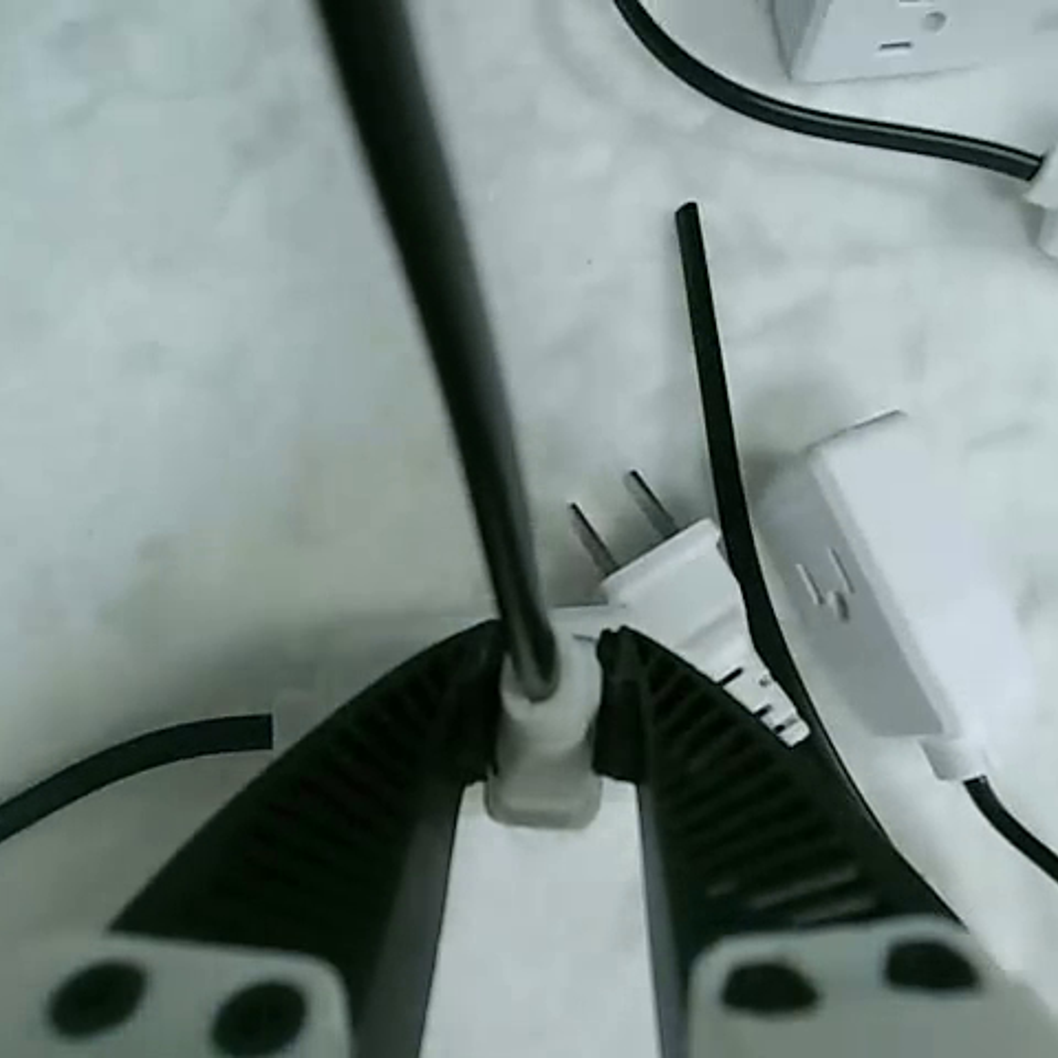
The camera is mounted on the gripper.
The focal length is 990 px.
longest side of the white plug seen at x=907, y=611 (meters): 0.05
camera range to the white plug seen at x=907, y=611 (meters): 0.15
